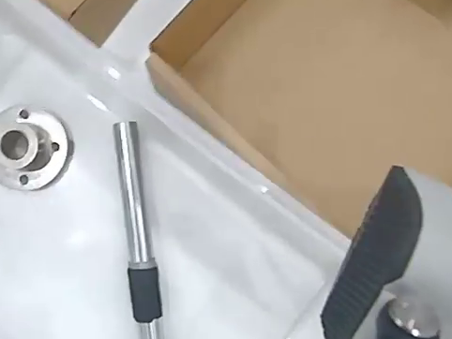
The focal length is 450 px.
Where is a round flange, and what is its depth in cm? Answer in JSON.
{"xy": [28, 143], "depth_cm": 28.9}
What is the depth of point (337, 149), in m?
0.294
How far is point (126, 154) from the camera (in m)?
0.287
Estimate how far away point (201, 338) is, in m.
0.289
